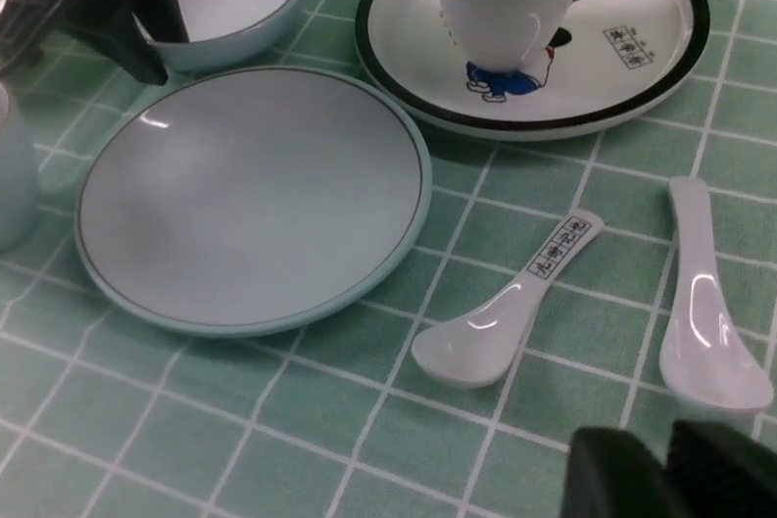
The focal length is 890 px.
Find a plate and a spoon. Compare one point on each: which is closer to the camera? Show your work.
Plate: pixel (255, 194), depth ≈ 46.4 cm
Spoon: pixel (464, 351), depth ≈ 37.7 cm
Depths: 37.7 < 46.4
Answer: spoon
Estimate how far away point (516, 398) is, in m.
0.379
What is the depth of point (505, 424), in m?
0.371
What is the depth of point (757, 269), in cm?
40.2
